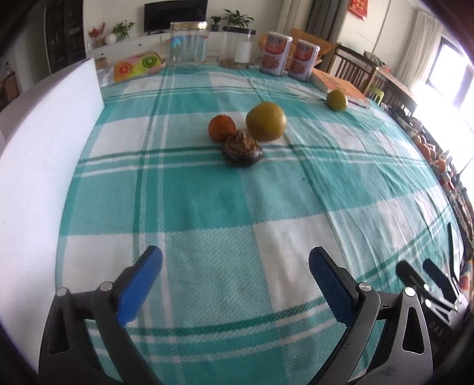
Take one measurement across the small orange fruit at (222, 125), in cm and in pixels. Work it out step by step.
True size ≈ 3.2 cm
Edges: (210, 137), (231, 118)
Apparent size = √((231 - 210)² + (137 - 118)²) = 28 px
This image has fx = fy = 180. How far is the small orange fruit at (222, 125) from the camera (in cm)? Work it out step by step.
Distance = focal length · true size / apparent size = 180 · 3.2 / 28 = 20.6 cm
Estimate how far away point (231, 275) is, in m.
0.128
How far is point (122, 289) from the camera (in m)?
0.063
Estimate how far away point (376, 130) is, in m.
0.337
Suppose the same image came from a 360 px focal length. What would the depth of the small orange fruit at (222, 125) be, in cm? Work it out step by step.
Distance = focal length · true size / apparent size = 360 · 3.2 / 28 = 41.1 cm
